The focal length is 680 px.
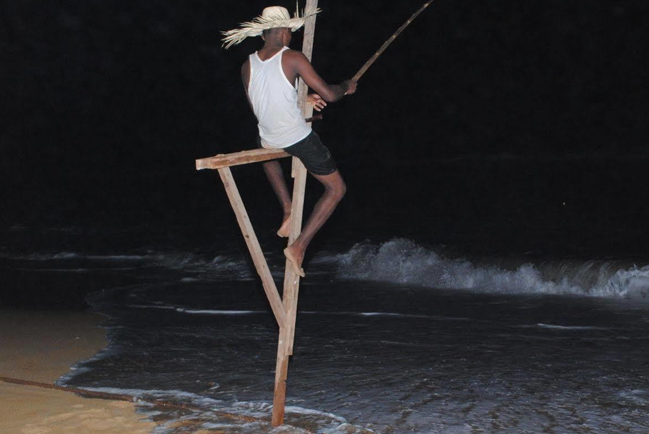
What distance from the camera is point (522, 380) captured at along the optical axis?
16.5 ft

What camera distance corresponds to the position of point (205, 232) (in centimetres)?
2115

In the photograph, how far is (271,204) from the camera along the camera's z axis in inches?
1224

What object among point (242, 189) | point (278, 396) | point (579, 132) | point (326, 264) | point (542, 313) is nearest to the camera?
point (278, 396)

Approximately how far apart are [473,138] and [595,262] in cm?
3855

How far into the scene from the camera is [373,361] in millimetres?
5809

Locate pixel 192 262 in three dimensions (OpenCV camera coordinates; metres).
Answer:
(-2.80, 0.99, 14.92)

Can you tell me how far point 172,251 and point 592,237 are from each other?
32.5 ft

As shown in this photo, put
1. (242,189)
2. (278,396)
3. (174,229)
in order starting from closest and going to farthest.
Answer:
1. (278,396)
2. (174,229)
3. (242,189)

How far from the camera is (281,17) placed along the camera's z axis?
4.03 metres

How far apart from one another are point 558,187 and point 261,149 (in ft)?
78.7

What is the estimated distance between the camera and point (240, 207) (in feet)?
13.4

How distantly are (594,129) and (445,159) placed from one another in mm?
12112

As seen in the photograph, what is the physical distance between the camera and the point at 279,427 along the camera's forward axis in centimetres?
414

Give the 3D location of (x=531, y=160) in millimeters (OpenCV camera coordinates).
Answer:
(12247, -3346, 39330)

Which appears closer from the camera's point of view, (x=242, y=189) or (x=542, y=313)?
(x=542, y=313)

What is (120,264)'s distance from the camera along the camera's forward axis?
590 inches

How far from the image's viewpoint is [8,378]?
5240 millimetres

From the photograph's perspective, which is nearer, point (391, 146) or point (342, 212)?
point (342, 212)

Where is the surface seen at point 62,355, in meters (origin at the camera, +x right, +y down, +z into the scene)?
(-2.30, 1.24, 6.23)

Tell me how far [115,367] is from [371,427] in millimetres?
2613

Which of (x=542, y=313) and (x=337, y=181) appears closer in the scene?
(x=337, y=181)

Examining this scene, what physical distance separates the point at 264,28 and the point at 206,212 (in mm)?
24182
